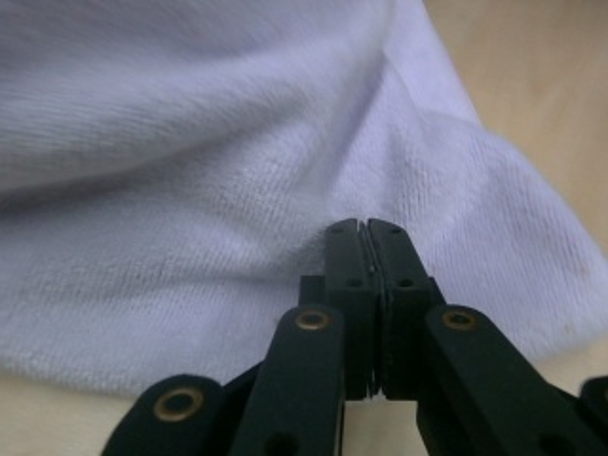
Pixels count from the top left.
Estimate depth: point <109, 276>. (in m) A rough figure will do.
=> ~0.10 meters.
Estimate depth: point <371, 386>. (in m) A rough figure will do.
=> ~0.08 meters.
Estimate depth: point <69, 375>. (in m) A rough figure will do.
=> ~0.09 meters.
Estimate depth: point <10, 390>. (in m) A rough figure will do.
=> ~0.09 meters.
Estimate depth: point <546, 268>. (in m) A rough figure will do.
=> ~0.12 meters.
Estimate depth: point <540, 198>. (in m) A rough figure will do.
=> ~0.13 meters.
